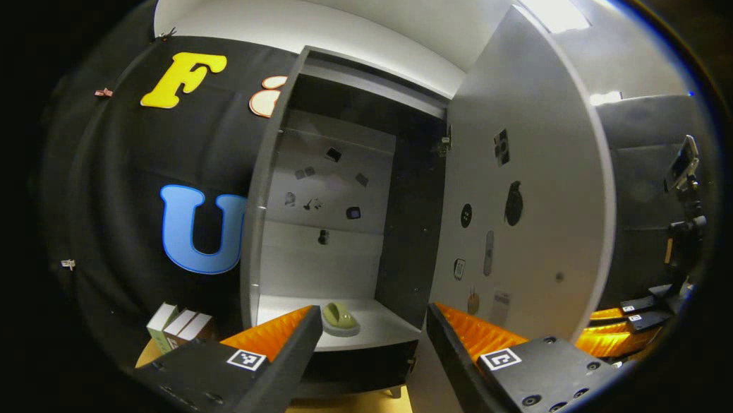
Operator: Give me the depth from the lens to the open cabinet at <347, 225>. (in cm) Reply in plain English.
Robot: The distance between the camera and the open cabinet at <347, 225> comes out to 65.8 centimeters.
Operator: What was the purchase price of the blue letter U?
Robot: Cannot be determined from the photo
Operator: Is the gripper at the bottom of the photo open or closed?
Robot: The gripper is open.
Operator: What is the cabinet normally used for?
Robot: Storing items
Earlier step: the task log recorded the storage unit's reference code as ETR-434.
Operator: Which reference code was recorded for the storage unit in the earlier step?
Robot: The recorded reference code was ETR-434.
